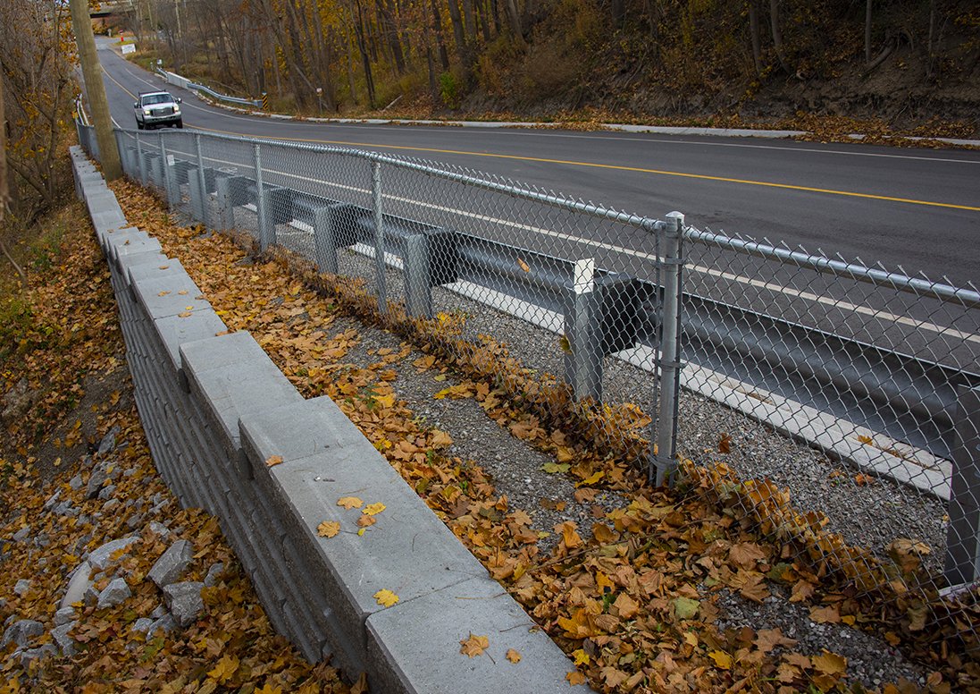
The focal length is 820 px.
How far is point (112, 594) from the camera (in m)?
5.516
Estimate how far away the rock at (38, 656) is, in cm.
543.4
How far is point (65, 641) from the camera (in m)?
5.473
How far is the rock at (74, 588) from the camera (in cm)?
606.6
